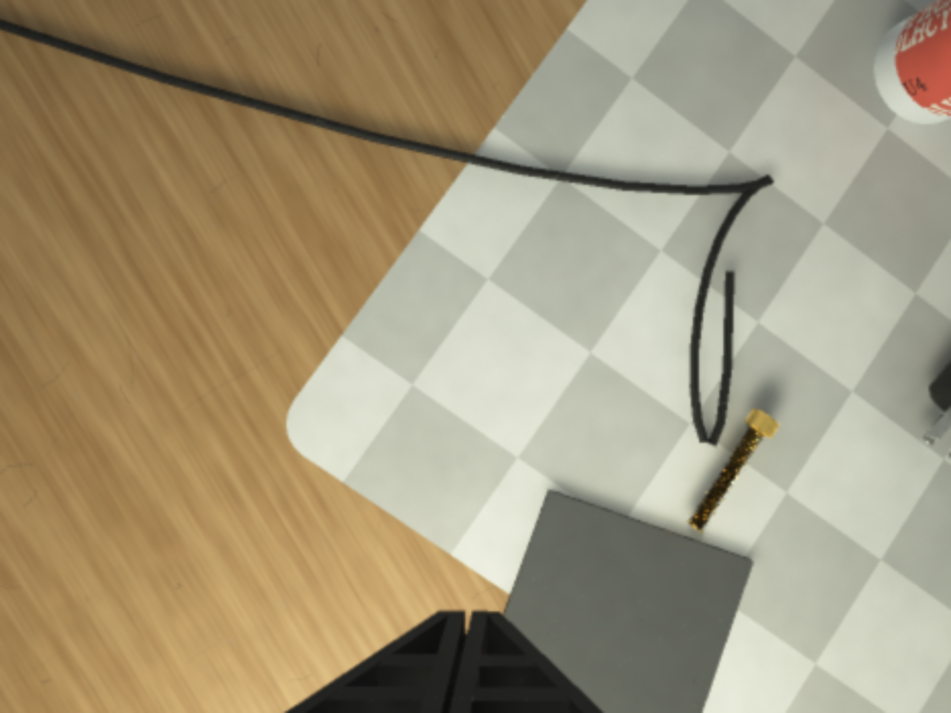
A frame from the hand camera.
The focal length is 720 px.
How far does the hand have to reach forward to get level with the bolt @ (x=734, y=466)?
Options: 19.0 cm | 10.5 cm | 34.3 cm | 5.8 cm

19.0 cm

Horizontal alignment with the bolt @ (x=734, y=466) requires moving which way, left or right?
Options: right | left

right

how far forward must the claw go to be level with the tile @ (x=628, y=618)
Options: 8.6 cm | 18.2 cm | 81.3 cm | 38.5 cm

18.2 cm

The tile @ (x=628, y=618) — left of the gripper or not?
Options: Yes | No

No

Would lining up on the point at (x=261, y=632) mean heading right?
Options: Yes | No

No

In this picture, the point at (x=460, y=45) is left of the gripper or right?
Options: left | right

left

